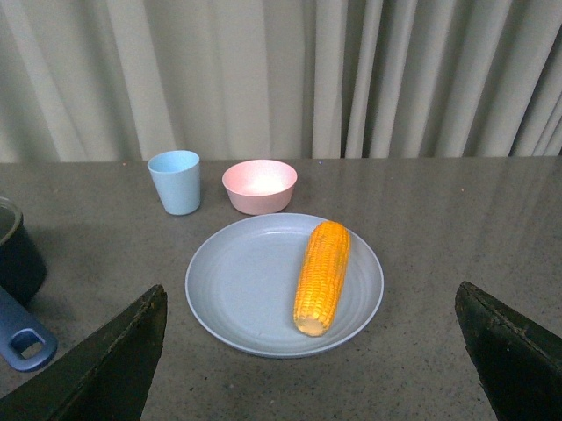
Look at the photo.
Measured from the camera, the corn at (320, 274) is 0.369 m away.
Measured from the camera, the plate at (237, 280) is 0.424 m away.
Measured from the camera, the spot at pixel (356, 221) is 0.536 m away.
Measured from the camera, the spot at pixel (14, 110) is 0.689 m away.
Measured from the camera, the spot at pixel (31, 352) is 0.273 m away.
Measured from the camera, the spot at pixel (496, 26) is 0.573 m away.
